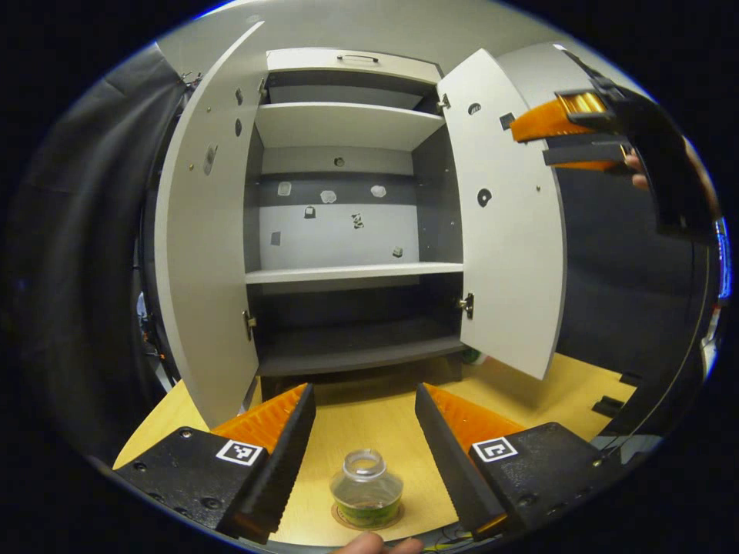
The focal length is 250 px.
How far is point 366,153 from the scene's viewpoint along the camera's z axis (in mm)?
706

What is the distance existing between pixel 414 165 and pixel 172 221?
0.750m

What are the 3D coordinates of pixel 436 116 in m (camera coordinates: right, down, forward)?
(0.177, -0.476, 0.496)

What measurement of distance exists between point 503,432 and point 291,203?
28.36 inches

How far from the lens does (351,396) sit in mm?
509

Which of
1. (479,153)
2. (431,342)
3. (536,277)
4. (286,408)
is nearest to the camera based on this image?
(286,408)

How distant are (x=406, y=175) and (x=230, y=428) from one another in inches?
33.07

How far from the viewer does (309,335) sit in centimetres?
61.8

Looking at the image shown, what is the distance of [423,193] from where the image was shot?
2.307 feet

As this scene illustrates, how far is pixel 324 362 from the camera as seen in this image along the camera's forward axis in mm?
471

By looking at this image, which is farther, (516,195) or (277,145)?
(277,145)

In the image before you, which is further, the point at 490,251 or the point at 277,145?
the point at 277,145

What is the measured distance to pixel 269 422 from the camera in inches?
3.53

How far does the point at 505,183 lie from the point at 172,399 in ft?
3.012

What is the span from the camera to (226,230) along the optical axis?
0.320 m

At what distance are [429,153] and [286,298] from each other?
628 mm

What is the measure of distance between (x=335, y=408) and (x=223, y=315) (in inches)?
13.50

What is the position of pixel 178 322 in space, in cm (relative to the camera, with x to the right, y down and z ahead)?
(-17.4, 4.6, 17.2)

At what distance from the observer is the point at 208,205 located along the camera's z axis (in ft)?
0.792

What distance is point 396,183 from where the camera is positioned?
74.7cm

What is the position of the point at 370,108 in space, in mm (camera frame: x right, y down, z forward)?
(6, -458, 457)

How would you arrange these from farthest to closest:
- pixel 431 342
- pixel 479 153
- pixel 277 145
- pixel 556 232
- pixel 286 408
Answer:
1. pixel 277 145
2. pixel 431 342
3. pixel 479 153
4. pixel 556 232
5. pixel 286 408

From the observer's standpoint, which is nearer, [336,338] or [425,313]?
[336,338]
